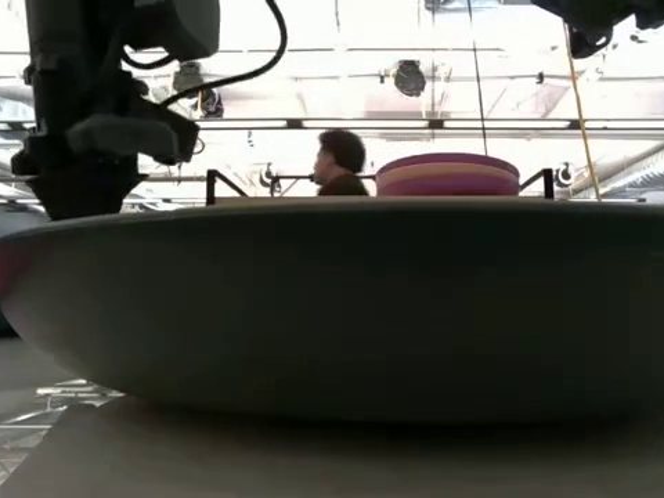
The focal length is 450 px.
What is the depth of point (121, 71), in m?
0.328
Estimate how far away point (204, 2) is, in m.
0.308
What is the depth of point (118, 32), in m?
0.302
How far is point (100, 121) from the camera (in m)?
0.257
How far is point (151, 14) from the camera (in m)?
0.288
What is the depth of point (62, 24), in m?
0.301
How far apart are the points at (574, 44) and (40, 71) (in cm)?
43.0
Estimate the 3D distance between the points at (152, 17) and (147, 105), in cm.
7.4
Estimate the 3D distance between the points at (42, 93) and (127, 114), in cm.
8.6
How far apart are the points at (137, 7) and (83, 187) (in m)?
0.124
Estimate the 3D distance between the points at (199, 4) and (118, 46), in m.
0.077
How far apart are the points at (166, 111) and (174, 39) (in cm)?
6.4
